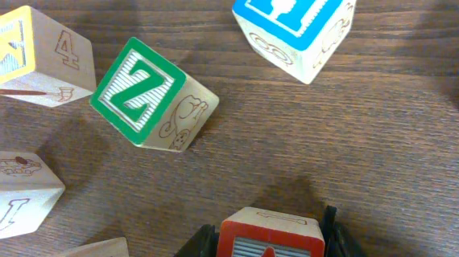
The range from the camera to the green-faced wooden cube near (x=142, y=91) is 9.3 centimeters.
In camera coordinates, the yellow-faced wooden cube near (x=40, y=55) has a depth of 10.8 centimeters.
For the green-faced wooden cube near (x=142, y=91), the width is 4.1 centimeters.
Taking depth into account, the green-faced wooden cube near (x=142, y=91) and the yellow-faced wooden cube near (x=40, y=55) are 5.5 centimeters apart.
